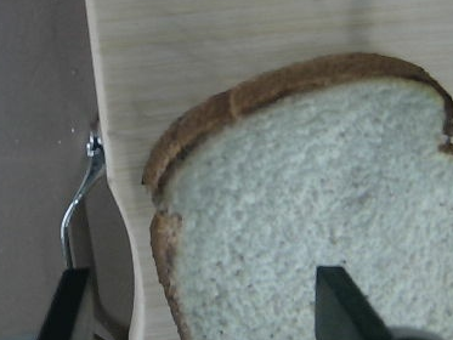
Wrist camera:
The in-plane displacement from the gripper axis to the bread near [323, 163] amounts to 36 mm right and 36 mm up.
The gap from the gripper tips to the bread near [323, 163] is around 52 mm.
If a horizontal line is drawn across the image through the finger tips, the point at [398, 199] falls above it.
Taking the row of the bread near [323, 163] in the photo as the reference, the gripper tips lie below it.
